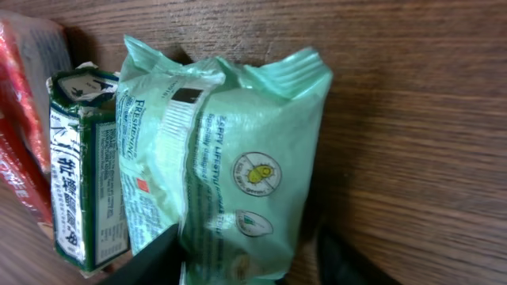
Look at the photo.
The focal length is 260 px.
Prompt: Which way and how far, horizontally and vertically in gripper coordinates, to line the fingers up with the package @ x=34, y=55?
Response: left 9.7 cm, up 5.9 cm

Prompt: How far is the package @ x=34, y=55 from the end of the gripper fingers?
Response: 12.3 cm

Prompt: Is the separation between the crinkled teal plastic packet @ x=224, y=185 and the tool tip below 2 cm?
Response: no

